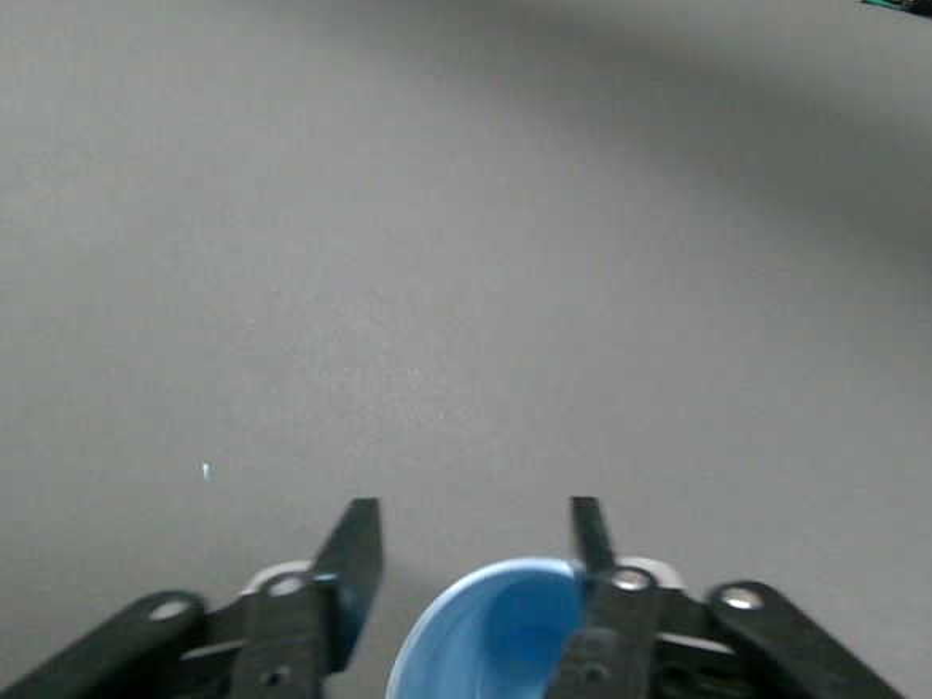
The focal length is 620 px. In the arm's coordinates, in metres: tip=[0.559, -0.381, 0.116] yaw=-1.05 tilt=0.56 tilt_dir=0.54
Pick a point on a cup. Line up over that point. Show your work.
Cup: pixel (494, 636)
Going straight down, the gripper lands at: (479, 561)
Offset right in the picture ≈ 0.003 m
Offset up in the picture ≈ -0.019 m
Picture right, in the arm's axes = (cos(yaw), sin(yaw)) = (cos(-1.05), sin(-1.05)) = (0.498, -0.867)
Picture up, in the arm's axes = (-sin(yaw), cos(yaw)) = (0.867, 0.498)
Move = offset right · picture right + offset up · picture up = 0.003 · (0.498, -0.867) + (-0.019) · (0.867, 0.498) = (-0.015, -0.012) m
New position = tip + move = (0.559, -0.381) + (-0.015, -0.012) = (0.544, -0.393) m
Distance to move = √((-0.015)² + (-0.012)²) = 0.019 m
Lined up already (within 0.02 m)? 0.019 < 0.02, so yes
